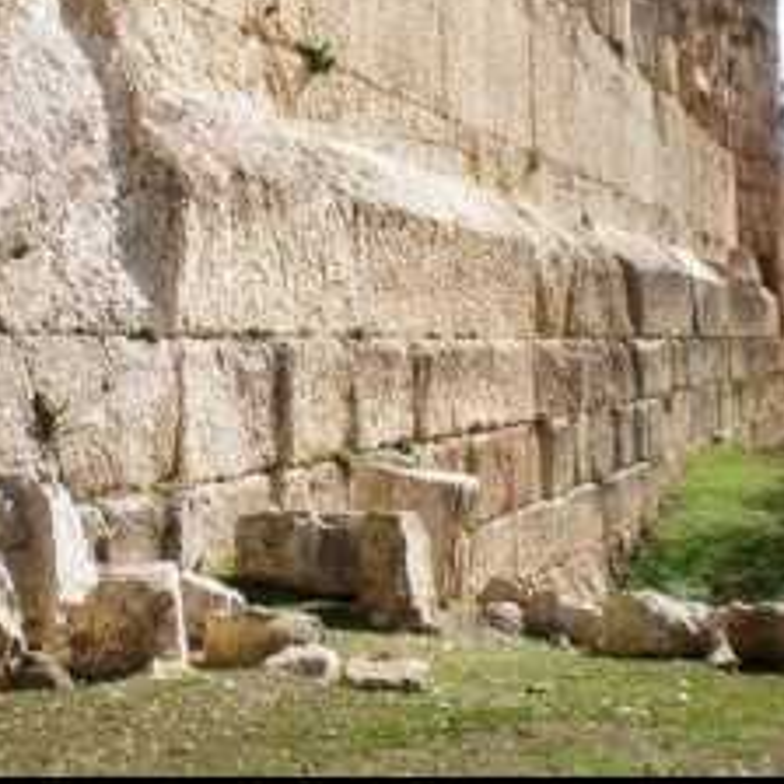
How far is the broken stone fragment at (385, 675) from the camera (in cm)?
328.6
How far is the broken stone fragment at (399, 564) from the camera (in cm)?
413.3
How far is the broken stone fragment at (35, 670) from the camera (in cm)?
301.8
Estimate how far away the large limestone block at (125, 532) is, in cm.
388.1
